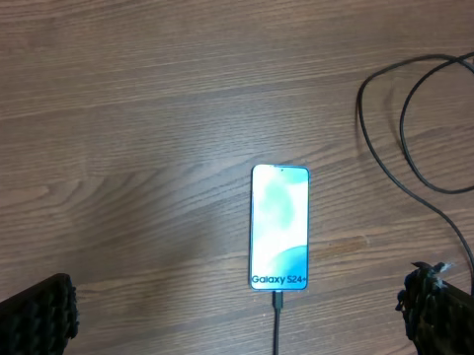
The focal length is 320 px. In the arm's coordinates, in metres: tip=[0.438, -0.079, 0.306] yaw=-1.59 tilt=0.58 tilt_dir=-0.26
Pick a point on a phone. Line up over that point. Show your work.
Phone: pixel (279, 233)
Spot straight below the gripper: (190, 230)
Offset right in the picture: about 0.113 m
Offset up in the picture: about -0.003 m
Picture right, in the arm's axes = (cos(yaw), sin(yaw)) = (cos(-1.59), sin(-1.59)) = (-0.019, -1.000)
Picture up, in the arm's axes = (-sin(yaw), cos(yaw)) = (1.000, -0.019)
Move = offset right * picture right + offset up * picture up = 0.113 * (-0.019, -1.000) + (-0.003) * (1.000, -0.019) = (-0.005, -0.113) m
New position = tip + move = (0.438, -0.079) + (-0.005, -0.113) = (0.433, -0.192) m
Length of the move = sqrt((-0.005)^2 + (-0.113)^2) = 0.113 m
Lined up before the move (within 0.02 m)? 0.113 >= 0.02, so no
